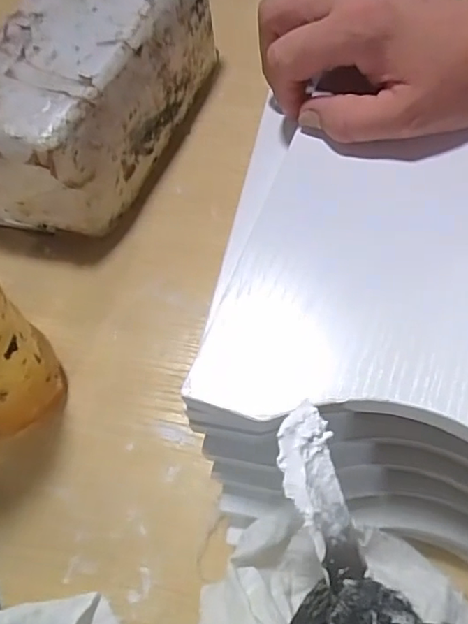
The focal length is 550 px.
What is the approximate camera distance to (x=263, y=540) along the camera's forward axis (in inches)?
10.31

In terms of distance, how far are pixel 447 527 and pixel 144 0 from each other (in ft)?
1.21

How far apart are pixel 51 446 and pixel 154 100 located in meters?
0.24

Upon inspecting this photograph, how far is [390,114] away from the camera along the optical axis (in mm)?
247

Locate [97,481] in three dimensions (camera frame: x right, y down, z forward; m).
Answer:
(-0.078, 0.098, 0.331)

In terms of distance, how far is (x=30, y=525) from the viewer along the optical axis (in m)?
0.33

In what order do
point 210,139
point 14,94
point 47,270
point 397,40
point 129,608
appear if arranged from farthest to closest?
1. point 210,139
2. point 47,270
3. point 14,94
4. point 129,608
5. point 397,40

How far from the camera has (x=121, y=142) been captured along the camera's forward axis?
0.37 m

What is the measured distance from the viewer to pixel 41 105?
0.33 meters

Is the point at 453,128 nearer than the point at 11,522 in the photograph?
Yes

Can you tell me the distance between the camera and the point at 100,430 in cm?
34.6

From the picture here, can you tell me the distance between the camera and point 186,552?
1.010ft

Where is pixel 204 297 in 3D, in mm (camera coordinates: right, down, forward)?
(-19, -10, 384)

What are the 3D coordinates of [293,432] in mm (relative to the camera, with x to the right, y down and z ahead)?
(22, 44, 202)

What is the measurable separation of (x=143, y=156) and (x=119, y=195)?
0.04 m

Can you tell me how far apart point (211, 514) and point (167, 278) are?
6.31 inches

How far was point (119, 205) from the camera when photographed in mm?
399

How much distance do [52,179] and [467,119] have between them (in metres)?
0.24

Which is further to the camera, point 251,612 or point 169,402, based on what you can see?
point 169,402

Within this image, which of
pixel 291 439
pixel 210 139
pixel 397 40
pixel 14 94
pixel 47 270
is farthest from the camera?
pixel 210 139

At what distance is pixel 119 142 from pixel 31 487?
0.722 ft

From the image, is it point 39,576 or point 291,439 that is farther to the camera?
point 39,576

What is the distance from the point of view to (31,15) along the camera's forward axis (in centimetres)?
37.6
